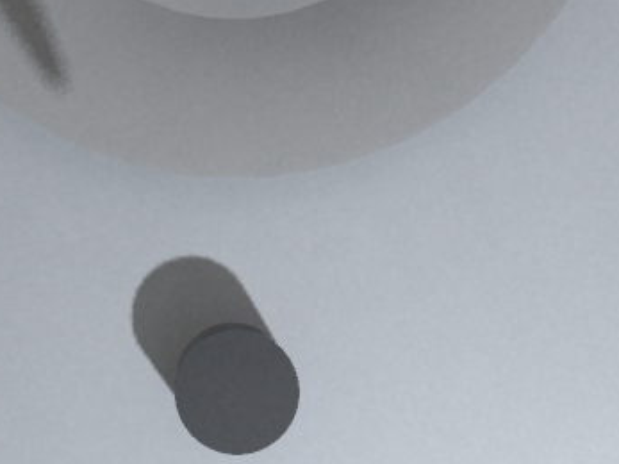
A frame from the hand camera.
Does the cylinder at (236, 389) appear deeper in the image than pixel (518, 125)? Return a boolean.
False

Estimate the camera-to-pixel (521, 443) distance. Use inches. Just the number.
10.3

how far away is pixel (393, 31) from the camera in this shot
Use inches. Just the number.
9.7

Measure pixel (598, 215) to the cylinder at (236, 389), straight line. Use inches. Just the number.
5.5

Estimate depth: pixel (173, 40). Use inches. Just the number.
9.4

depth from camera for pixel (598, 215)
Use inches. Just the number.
10.6

